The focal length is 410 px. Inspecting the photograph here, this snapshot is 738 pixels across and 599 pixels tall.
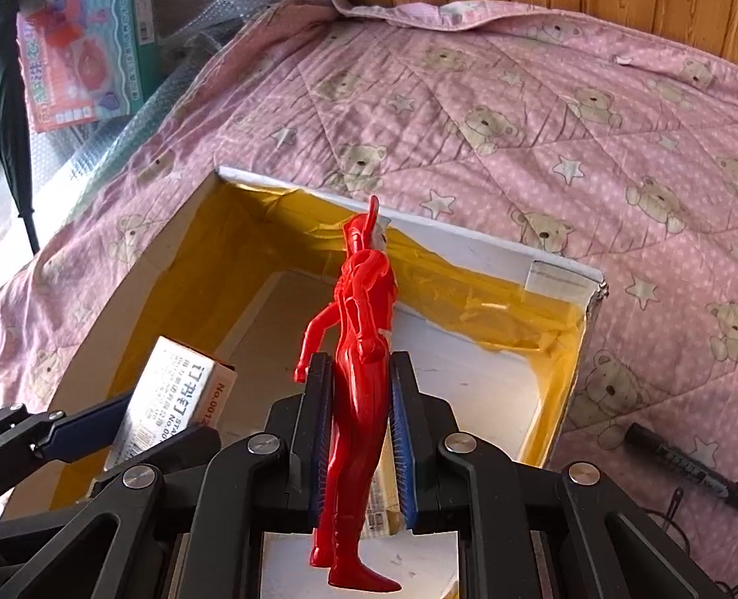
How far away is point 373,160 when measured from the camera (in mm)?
353

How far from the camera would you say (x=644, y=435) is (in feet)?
0.658

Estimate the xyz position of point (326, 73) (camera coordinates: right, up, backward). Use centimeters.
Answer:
(-4.9, 26.6, -42.8)

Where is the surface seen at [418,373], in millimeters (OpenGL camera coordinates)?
(32, -49, -265)

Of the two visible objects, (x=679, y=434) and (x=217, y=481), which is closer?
(x=217, y=481)

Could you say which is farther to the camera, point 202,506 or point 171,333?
point 171,333

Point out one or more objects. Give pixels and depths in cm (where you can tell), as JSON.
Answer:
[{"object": "pink bear-print quilt", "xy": [591, 138], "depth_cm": 31.6}, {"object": "black marker", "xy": [691, 470]}]

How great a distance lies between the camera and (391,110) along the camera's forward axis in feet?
1.220

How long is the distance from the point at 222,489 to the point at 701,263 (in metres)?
0.344

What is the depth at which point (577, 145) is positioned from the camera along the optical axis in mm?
315

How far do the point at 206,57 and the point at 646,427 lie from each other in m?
0.675

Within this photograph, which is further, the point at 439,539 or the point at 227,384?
the point at 439,539

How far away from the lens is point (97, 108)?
513 millimetres

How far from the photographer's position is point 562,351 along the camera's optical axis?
0.631ft

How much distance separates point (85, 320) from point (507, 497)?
0.434 metres

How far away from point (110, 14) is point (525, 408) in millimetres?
717

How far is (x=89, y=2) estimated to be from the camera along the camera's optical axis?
1.285 ft

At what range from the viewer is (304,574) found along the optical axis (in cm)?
21.5
